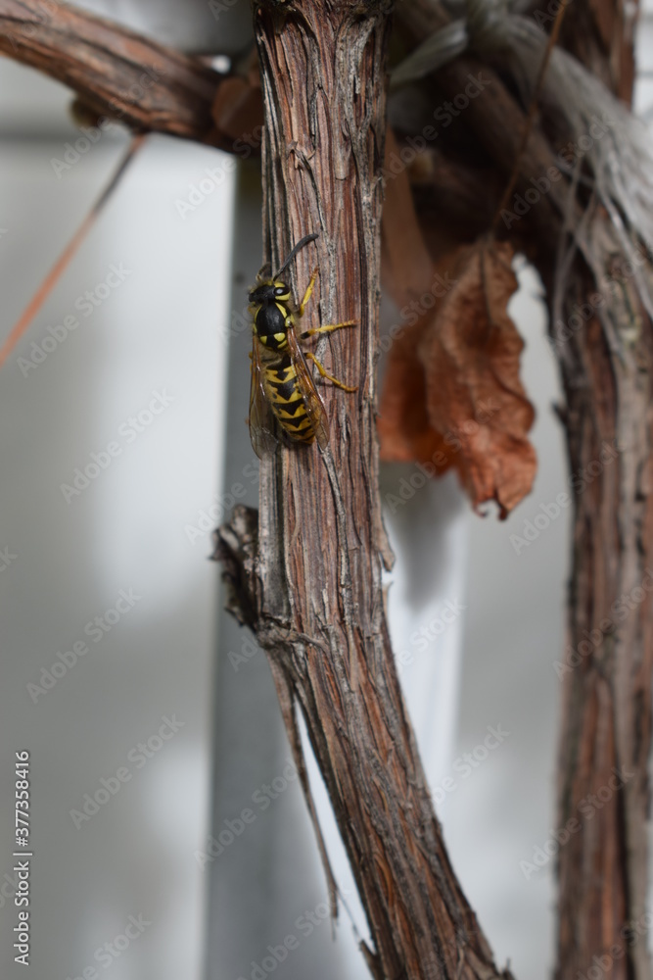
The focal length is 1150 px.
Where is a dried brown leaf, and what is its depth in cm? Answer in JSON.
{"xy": [465, 383], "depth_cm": 11.5}
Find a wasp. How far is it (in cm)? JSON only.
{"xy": [286, 364], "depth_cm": 9.3}
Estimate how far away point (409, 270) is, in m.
0.12
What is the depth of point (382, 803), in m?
0.09
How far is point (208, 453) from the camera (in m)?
0.13
